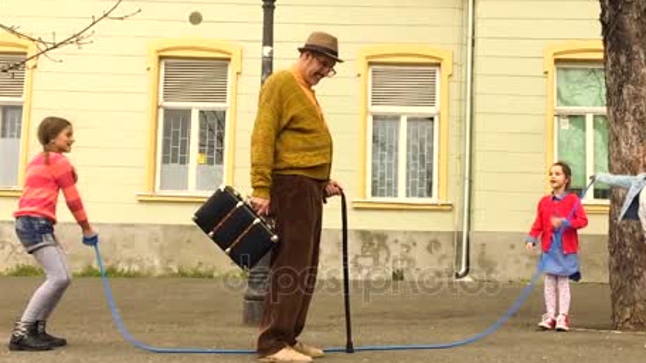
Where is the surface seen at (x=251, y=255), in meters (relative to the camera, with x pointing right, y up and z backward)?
(-0.45, -0.47, -4.47)

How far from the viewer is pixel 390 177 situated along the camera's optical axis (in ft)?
38.2

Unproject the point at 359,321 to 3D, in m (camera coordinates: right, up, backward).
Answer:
(0.36, -1.39, -7.04)

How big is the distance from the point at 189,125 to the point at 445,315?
6205 mm

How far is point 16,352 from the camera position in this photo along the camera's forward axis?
5110mm

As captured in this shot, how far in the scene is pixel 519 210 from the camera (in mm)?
10932

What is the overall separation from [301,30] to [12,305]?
6.10 m

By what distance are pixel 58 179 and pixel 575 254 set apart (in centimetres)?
440

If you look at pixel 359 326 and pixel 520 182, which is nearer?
pixel 359 326

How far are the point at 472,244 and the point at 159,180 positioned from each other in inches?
205

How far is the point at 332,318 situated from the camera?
24.1 ft

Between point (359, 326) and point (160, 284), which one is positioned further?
point (160, 284)

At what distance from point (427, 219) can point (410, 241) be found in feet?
1.54

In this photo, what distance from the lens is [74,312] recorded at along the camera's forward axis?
7.64 meters

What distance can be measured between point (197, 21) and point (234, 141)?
2.10 meters

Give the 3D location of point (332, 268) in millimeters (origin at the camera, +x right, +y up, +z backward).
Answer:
(149, -1391, -11344)

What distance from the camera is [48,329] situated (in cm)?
639

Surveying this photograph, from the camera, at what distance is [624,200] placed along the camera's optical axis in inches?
243

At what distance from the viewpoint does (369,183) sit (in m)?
11.6

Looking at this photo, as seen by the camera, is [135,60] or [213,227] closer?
[213,227]

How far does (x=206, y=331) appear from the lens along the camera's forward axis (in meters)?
6.42

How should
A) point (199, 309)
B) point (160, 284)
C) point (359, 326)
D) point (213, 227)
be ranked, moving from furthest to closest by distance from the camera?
point (160, 284) → point (199, 309) → point (359, 326) → point (213, 227)

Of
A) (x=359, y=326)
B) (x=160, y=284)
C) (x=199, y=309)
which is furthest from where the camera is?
(x=160, y=284)
